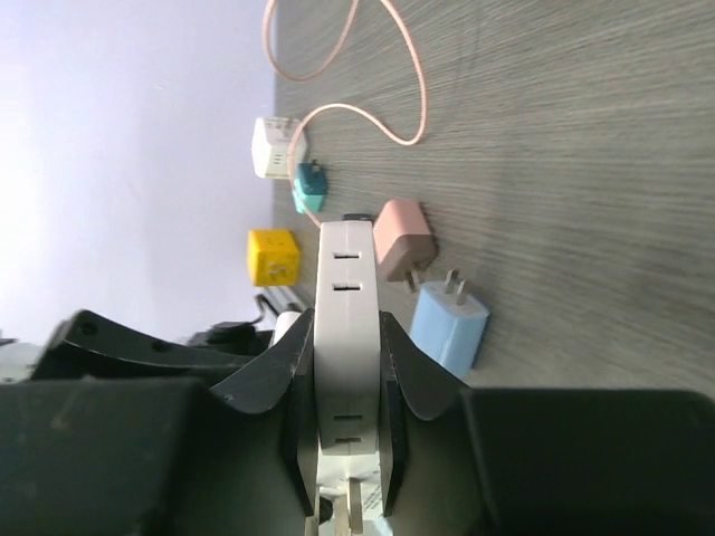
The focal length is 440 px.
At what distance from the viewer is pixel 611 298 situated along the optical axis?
0.18 meters

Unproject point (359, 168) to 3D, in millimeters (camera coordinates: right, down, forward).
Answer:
(0, -92, 406)

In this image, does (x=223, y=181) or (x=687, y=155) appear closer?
(x=687, y=155)

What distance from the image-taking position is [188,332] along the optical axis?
0.78m

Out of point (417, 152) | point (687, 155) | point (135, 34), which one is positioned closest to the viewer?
point (687, 155)

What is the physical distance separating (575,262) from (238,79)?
0.67 metres

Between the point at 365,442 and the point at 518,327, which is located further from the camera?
the point at 518,327

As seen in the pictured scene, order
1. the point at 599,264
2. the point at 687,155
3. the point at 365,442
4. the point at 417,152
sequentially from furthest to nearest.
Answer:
the point at 417,152 → the point at 599,264 → the point at 687,155 → the point at 365,442

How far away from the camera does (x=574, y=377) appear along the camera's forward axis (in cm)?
19.4

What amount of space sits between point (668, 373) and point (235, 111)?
2.322ft

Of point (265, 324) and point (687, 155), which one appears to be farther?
point (265, 324)

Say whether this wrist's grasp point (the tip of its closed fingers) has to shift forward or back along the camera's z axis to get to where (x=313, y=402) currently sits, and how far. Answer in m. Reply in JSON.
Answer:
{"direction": "back", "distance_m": 0.039}

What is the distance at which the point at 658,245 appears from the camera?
0.16m

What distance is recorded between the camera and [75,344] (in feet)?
0.63

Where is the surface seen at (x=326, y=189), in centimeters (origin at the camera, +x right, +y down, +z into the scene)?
(-3.6, -8.7, 48.6)

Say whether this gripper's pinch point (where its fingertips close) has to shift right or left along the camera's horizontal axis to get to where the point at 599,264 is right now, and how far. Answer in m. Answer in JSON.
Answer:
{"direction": "right", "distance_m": 0.103}

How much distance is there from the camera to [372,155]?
1.236 feet

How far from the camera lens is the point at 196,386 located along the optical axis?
0.04m

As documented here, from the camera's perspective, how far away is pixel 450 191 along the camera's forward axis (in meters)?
0.28

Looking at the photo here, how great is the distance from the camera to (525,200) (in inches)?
8.56

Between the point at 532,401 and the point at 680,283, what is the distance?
0.505 ft

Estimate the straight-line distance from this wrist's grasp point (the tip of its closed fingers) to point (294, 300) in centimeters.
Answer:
49.4

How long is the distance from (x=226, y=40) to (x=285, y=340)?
715 millimetres

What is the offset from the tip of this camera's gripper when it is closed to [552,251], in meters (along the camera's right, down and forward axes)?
(0.093, -0.025, 0.054)

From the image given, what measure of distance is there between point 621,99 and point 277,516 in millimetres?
185

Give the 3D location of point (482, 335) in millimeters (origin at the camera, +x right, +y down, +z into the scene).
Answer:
(70, 39, 250)

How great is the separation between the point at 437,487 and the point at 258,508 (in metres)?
0.03
